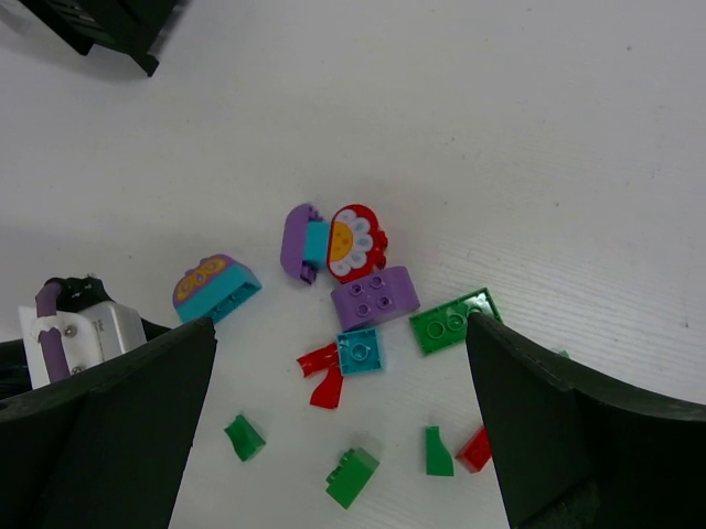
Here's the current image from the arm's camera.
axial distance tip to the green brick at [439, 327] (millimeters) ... 97
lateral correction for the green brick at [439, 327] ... right
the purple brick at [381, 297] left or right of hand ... right
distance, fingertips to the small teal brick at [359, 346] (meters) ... 0.187
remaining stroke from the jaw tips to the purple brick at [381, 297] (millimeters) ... 104
